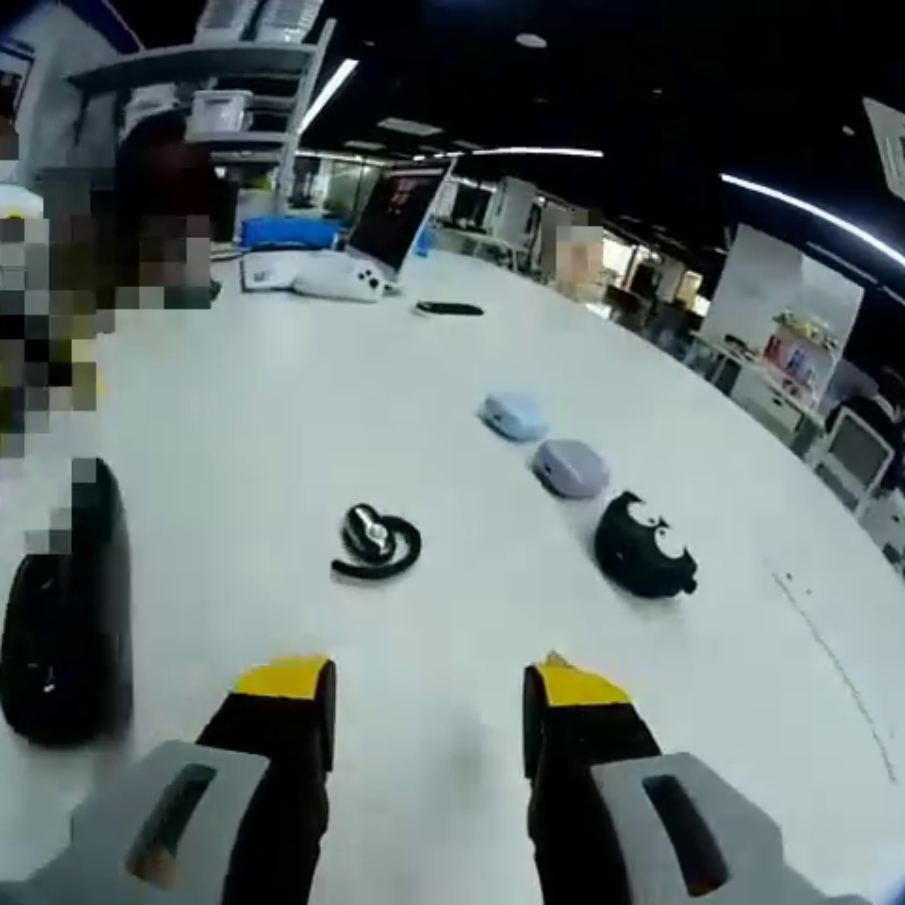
Q1. In the image, which direction should the black pouch at 643,543 be nudged to increase its distance from the laptop at 404,208, right or left?
A1. right

Q2. Looking through the camera, which side of the black pouch at 643,543 does the laptop at 404,208 sit on, left or right?
A2. left

Q3. If the black pouch at 643,543 were put where the laptop at 404,208 is and the laptop at 404,208 where the black pouch at 643,543 is, would the laptop at 404,208 be moving away from the camera?
A3. no

